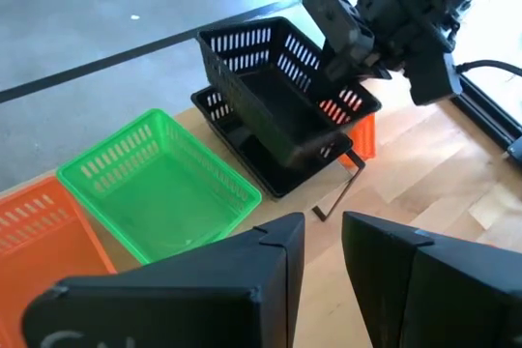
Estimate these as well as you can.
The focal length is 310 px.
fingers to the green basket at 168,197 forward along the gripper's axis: 8.5 inches
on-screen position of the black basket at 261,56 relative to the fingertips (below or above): above
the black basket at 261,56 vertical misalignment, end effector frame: up: 2.5 inches
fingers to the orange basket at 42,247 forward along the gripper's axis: 6.8 inches
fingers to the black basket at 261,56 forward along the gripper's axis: 12.5 inches
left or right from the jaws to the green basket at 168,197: left
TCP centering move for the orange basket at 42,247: left: 10.4 inches / down: 4.7 inches
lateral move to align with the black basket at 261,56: left: 2.0 inches
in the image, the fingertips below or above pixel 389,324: above
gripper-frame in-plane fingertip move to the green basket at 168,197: left: 5.8 inches / down: 3.2 inches
